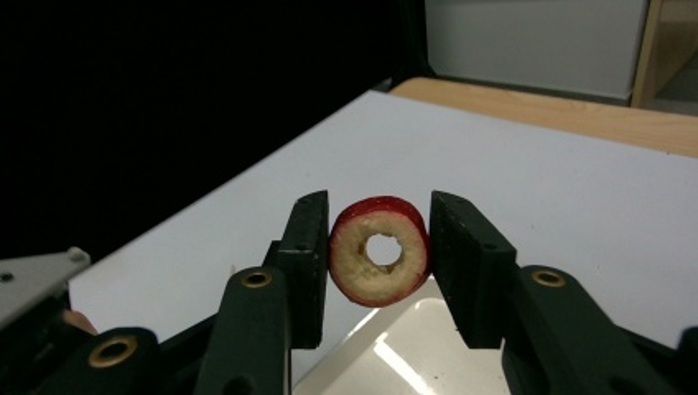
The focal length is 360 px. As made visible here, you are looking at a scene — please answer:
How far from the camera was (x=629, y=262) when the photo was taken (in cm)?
24.6

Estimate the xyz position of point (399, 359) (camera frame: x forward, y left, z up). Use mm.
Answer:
(241, -34, -110)

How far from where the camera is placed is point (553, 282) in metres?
0.07

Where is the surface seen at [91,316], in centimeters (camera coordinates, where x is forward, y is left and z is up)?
(37.5, 27.1, -12.7)

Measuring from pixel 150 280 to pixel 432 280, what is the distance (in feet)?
1.01

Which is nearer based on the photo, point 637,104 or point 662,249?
point 662,249

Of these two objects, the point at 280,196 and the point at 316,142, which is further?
the point at 316,142

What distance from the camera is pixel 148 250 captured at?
43.8cm

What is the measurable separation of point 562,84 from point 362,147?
1.26 meters

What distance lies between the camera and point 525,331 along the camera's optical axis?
0.06m

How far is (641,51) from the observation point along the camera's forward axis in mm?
1143

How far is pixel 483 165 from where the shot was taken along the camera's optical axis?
0.37 meters

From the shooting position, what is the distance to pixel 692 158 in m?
0.29

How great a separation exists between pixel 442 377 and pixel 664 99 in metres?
1.54

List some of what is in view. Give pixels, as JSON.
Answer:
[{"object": "hollowed strawberry slice", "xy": [379, 252]}]

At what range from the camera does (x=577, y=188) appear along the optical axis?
30.9 centimetres

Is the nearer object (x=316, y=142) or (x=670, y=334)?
(x=670, y=334)

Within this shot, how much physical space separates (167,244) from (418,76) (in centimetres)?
128.0
